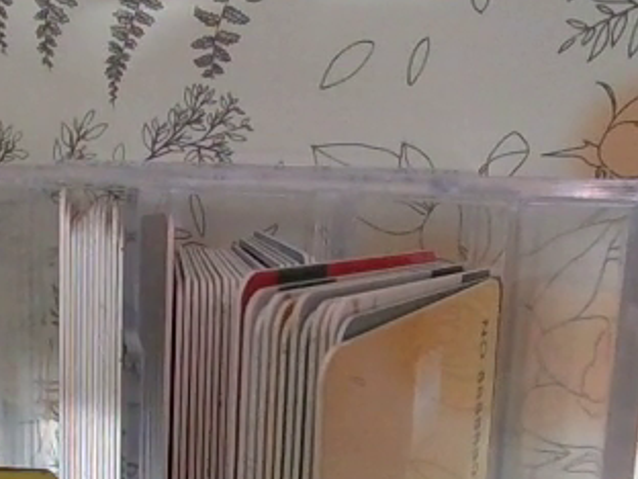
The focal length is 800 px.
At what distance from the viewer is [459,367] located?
11.4cm

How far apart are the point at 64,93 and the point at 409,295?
0.10 metres

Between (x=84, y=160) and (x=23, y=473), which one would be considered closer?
(x=23, y=473)

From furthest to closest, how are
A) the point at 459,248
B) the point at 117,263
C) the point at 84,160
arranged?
the point at 84,160 → the point at 459,248 → the point at 117,263

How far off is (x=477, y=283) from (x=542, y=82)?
4.9 centimetres

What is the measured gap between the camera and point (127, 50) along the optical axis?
0.551ft

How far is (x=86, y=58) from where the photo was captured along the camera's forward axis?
0.17 meters

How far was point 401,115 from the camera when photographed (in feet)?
0.51

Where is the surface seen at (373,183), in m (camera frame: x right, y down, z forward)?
(0.010, -0.010, 0.152)

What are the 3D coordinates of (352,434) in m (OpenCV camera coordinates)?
(0.004, 0.023, 0.092)

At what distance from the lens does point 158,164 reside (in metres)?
0.17

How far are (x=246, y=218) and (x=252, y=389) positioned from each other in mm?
66

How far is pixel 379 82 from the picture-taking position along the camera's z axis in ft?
0.51

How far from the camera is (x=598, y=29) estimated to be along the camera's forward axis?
0.14 metres

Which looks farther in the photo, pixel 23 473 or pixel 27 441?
pixel 27 441

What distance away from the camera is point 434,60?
152 millimetres

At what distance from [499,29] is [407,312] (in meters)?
0.07

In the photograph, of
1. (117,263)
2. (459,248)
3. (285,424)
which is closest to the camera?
(285,424)

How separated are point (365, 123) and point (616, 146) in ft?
0.15

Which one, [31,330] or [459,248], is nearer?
[459,248]

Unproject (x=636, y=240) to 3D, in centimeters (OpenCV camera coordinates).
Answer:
(5.4, 0.0, 14.3)

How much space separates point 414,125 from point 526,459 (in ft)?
0.21

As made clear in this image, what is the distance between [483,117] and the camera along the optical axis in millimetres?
150
